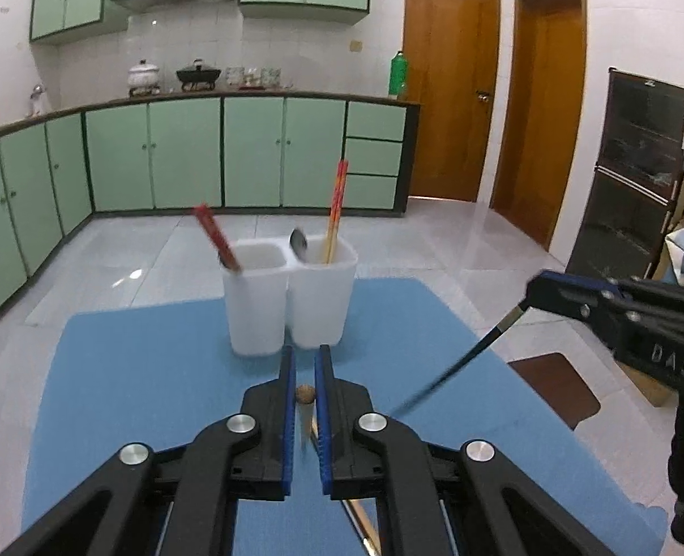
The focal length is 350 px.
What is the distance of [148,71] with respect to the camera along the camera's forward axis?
1.655 meters

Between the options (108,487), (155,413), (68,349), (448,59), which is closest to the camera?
(108,487)

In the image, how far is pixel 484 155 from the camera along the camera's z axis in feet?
8.821

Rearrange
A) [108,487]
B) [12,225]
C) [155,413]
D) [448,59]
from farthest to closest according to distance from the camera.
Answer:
[448,59]
[12,225]
[155,413]
[108,487]

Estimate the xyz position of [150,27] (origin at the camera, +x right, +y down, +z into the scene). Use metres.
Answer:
(-1.297, -1.780, 1.696)

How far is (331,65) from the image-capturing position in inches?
83.92

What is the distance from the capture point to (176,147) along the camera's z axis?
1.776m

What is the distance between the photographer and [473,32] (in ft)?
6.928

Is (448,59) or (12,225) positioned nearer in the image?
(12,225)

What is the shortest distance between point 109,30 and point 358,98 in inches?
73.11

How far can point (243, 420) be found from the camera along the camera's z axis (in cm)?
7.8

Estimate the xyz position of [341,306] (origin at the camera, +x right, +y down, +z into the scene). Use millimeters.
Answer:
(-1, 33, 407)

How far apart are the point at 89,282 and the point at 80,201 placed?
2.481 feet

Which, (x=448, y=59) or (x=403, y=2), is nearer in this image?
(x=403, y=2)

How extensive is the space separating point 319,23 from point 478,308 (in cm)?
209.9

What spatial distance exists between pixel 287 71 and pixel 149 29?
109.1cm

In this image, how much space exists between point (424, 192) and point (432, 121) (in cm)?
59.4

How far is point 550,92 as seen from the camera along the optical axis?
6.557ft

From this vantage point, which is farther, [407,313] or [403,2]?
[403,2]

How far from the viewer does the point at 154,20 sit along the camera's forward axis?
1.674 meters

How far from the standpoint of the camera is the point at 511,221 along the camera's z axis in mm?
2592

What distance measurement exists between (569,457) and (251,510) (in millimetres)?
344

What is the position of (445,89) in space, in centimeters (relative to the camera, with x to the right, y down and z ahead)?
(84.3, -145.0, 234.1)
